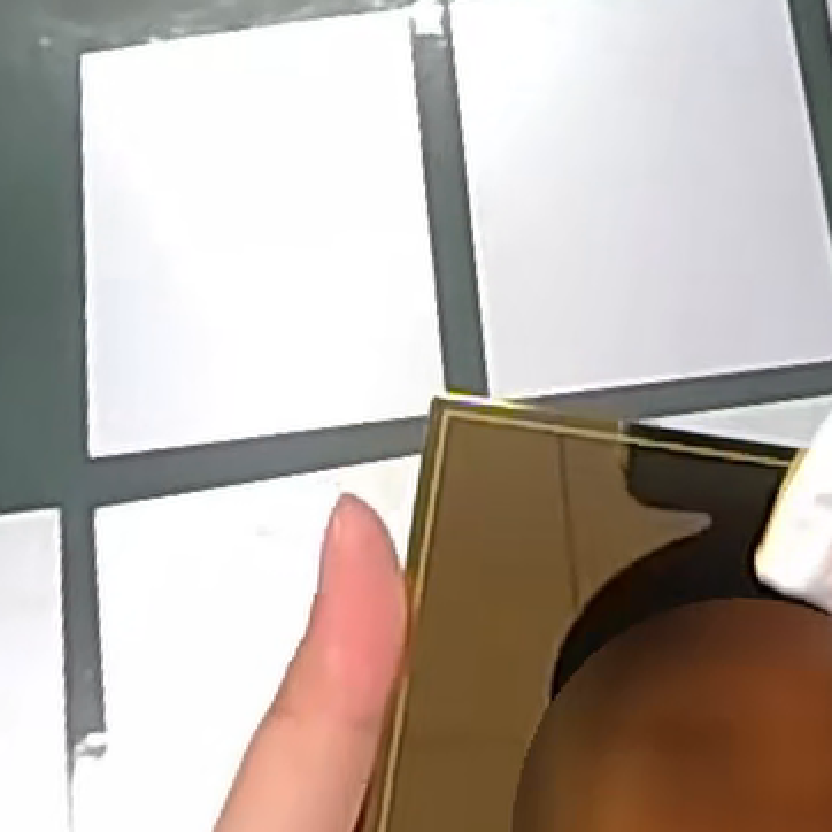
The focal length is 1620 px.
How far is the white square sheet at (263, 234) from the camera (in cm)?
37.4
